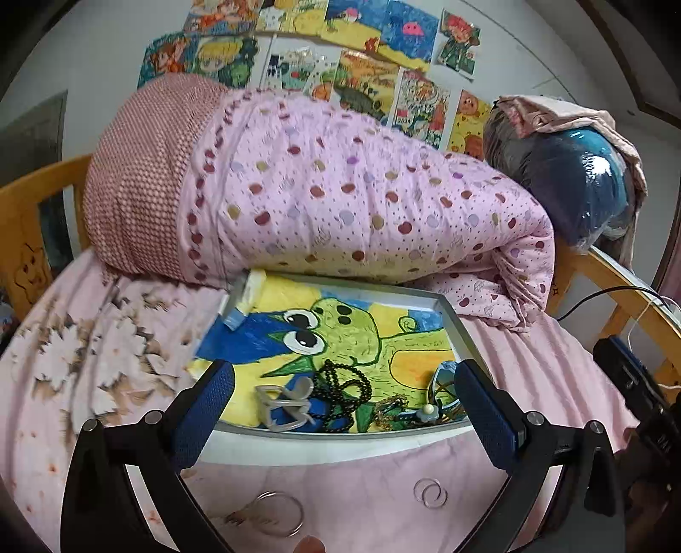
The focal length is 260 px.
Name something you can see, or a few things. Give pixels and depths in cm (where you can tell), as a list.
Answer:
- big hoop [279, 513]
- pink sheet [362, 485]: 19.3 cm
- tray [451, 323]: 40.9 cm
- white clip [283, 409]

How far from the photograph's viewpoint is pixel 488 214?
1.122ft

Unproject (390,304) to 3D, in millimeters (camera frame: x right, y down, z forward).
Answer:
(84, 30, 442)

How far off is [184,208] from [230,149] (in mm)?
108

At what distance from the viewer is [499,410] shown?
67 mm

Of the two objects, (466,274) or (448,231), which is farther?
(466,274)

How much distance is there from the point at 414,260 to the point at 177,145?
390mm

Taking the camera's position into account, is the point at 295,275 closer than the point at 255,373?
No

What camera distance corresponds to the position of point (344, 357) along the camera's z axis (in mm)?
330

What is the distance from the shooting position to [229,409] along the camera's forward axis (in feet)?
0.754

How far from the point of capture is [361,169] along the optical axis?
1.145 ft

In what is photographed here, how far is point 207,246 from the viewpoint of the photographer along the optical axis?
12.39 inches

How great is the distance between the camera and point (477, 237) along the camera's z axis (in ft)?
1.157

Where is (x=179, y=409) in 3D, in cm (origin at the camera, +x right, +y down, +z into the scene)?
(-5.3, 4.0, 6.6)

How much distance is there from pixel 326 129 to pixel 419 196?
187mm

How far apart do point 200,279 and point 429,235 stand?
13.48 inches

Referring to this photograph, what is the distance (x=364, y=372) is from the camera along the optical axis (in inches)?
12.42

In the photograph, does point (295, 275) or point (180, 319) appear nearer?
point (180, 319)
